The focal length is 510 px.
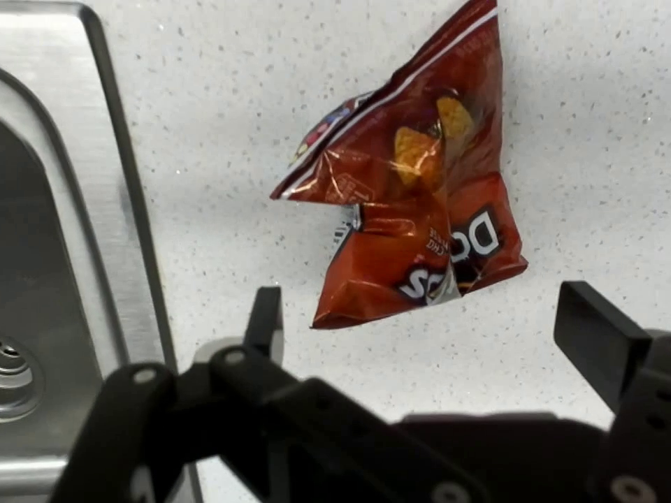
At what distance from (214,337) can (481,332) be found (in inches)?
6.81

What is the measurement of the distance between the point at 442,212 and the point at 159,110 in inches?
5.91

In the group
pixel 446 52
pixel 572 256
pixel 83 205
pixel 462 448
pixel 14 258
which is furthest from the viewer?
pixel 14 258

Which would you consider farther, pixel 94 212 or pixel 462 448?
pixel 94 212

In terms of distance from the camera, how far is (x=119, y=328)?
0.316 m

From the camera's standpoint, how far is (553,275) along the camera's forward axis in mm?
319

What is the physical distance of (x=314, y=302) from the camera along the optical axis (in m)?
0.317

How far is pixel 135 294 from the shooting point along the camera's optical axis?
11.84 inches

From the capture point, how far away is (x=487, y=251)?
26.1cm

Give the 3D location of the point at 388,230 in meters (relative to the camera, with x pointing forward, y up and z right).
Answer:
(0.238, 0.010, 0.025)

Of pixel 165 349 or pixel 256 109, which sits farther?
pixel 165 349

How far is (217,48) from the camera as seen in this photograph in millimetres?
244

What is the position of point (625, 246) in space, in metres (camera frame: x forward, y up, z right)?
(0.312, 0.003, 0.175)

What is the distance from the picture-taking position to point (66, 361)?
0.478 meters

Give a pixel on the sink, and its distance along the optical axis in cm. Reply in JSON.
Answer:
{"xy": [88, 140], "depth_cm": 25.7}

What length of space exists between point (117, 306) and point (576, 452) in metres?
0.276

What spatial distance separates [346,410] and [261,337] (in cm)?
4.3

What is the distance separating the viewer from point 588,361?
143 millimetres
